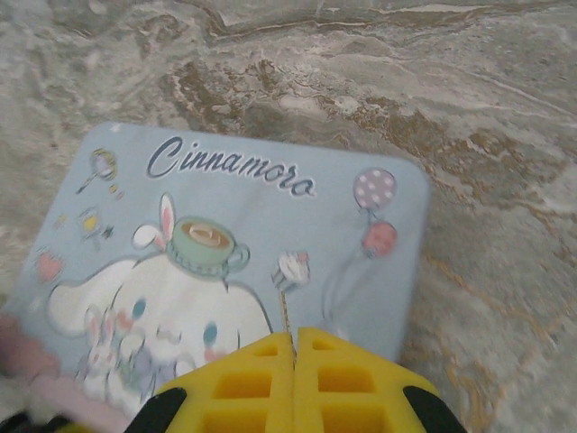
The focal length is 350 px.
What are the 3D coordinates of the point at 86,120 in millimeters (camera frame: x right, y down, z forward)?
(-176, -82, 301)

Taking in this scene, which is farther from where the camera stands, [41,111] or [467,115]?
[41,111]

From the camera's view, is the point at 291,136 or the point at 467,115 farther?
the point at 291,136

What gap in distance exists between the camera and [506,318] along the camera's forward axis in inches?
6.79

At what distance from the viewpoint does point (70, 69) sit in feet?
1.08

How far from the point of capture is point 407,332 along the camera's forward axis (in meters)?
0.18

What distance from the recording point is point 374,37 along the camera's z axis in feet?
0.82

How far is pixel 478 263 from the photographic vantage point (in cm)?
18.4

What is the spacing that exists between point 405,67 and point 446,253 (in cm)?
12.8

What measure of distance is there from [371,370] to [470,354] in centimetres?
13.1

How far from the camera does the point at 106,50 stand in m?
0.33

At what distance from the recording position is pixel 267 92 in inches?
10.17

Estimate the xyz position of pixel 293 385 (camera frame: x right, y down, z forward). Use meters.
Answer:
(0.001, 0.031, 0.065)

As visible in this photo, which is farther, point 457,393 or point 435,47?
point 435,47

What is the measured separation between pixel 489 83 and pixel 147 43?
0.28 meters

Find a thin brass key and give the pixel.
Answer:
[284, 312]

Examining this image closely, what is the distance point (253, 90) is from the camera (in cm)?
26.2

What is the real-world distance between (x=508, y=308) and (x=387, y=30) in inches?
7.73
